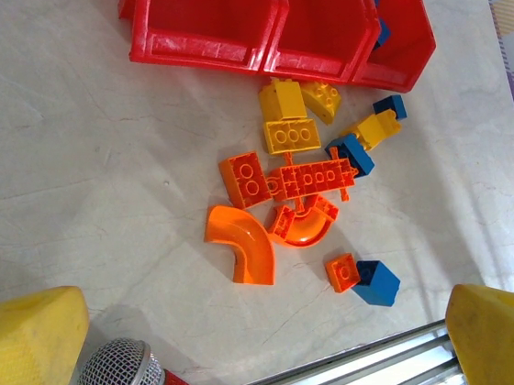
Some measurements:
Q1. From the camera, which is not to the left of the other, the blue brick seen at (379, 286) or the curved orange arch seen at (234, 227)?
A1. The blue brick

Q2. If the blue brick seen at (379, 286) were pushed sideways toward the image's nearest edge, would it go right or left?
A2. Right

